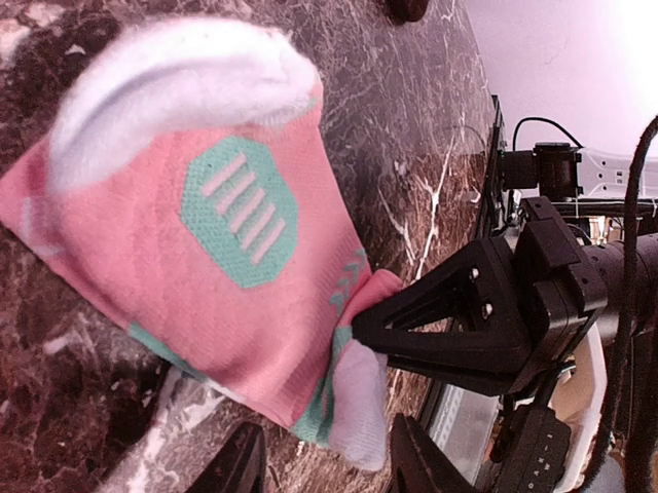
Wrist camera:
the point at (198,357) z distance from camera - 0.104 meters
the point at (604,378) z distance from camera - 0.102 meters
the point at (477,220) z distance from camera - 0.411 meters
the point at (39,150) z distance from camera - 0.067 meters
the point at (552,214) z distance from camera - 0.134 meters
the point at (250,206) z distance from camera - 0.117 meters
